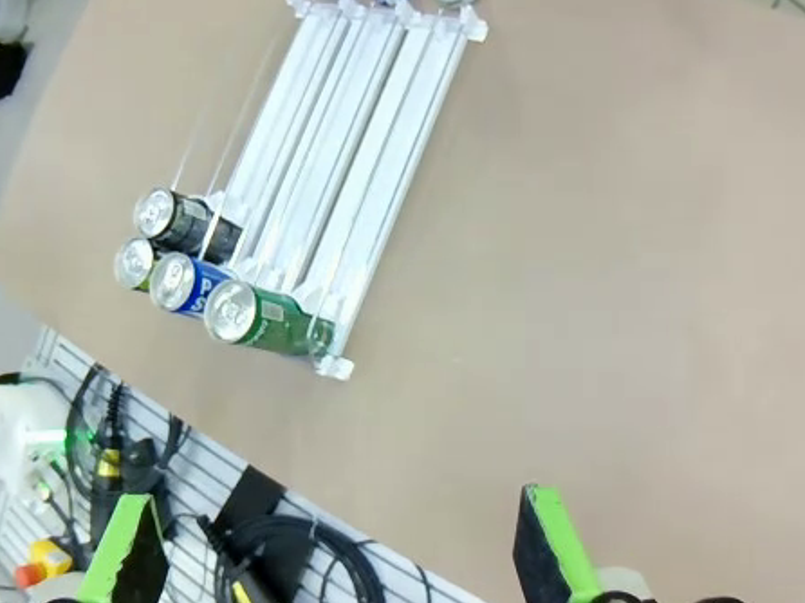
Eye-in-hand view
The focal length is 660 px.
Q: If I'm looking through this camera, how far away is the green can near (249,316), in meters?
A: 0.511 meters
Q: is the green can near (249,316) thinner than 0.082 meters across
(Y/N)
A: Y
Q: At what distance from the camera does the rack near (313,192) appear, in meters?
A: 0.669 meters
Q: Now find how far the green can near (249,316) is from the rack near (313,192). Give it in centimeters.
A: 20.5 centimeters
